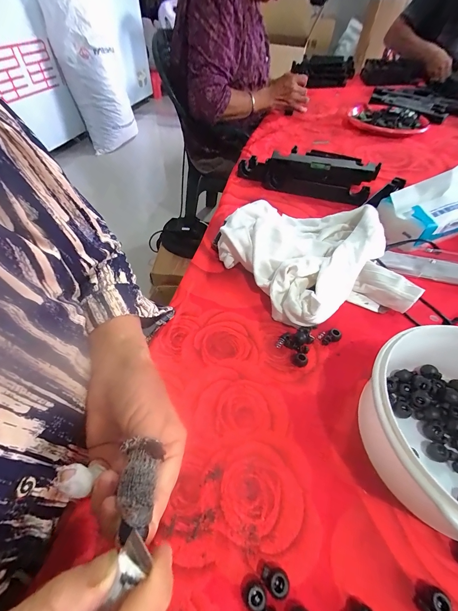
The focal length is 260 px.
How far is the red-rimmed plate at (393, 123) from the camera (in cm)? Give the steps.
Opposite edges: (347, 116), (429, 126)
Actual size ~ 23.9 cm
Size in pixels = sqrt((429 - 347)**2 + (126 - 116)**2) = 83 px
Depth = focal length * actual size / size in pixels = 260 * 23.9 / 83 = 74.9 cm
